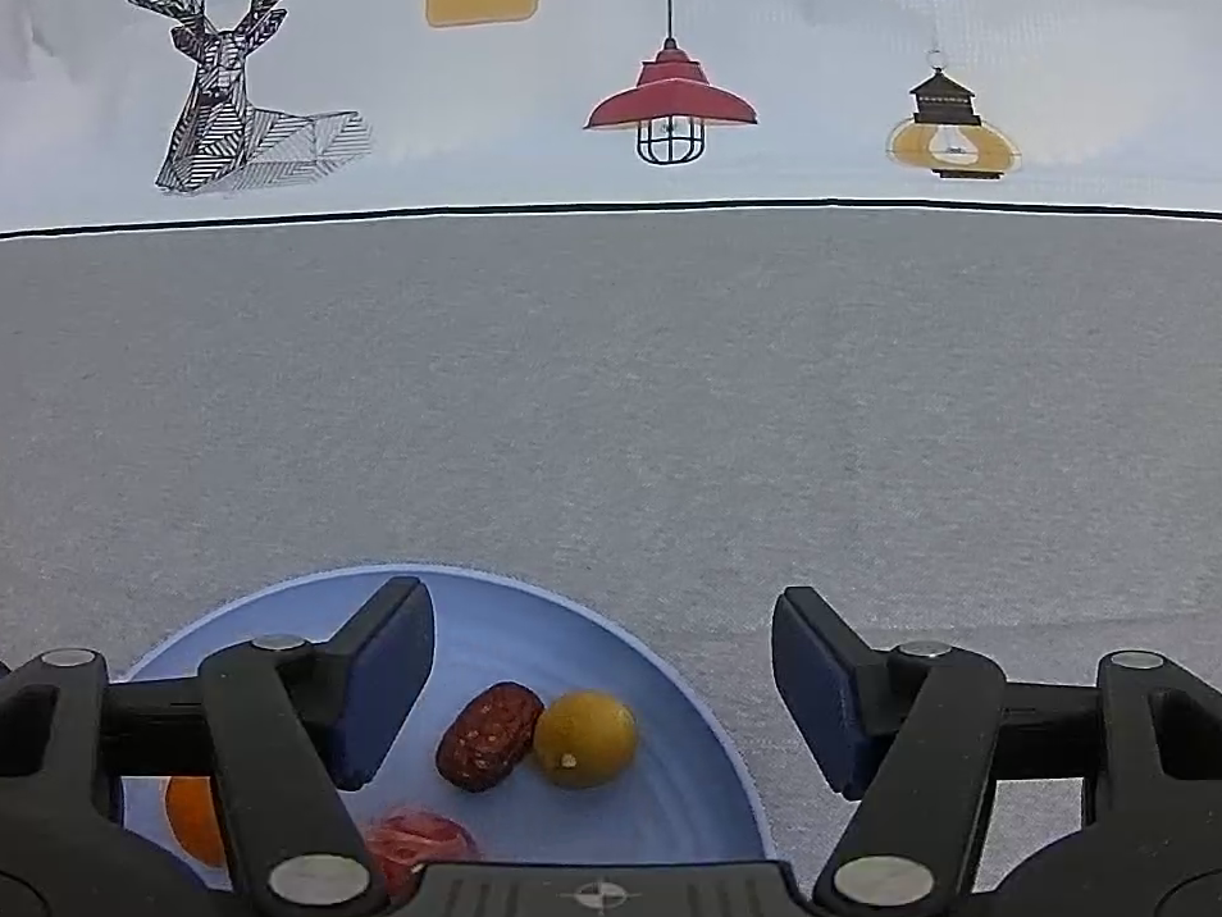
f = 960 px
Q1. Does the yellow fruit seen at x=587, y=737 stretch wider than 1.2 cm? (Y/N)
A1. Y

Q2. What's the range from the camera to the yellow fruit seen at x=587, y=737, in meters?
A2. The camera is 0.228 m from the yellow fruit seen at x=587, y=737.

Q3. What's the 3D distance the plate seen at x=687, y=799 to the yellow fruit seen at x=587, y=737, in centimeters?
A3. The distance is about 3.0 cm.

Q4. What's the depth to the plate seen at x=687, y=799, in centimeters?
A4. Somewhere near 22.3 cm.

